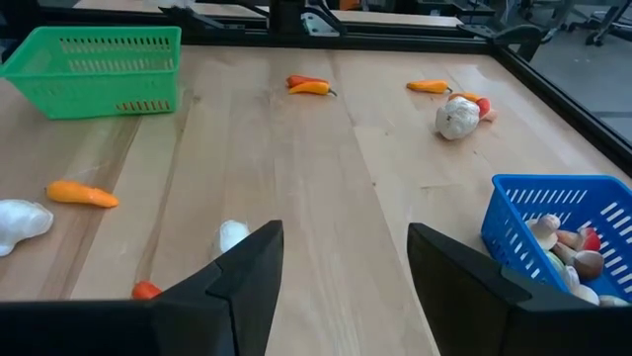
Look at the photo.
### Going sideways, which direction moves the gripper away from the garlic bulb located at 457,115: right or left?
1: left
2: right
1

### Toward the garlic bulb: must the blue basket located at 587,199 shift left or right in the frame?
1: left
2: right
1

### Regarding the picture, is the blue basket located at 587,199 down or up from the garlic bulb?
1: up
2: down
2

